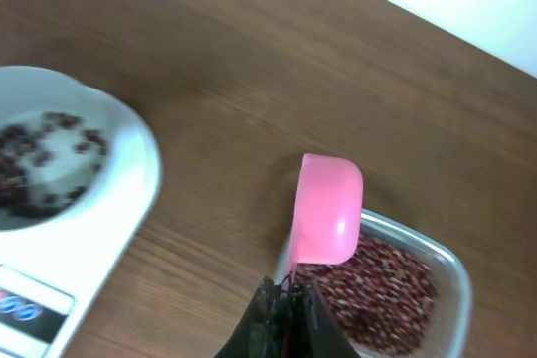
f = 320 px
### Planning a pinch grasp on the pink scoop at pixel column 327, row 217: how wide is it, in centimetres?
2.3

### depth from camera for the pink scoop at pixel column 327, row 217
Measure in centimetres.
10.9

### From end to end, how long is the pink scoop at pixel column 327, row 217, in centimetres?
3.8

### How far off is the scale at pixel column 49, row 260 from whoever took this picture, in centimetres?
25.8

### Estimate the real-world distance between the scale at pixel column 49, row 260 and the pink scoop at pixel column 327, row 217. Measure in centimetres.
26.2

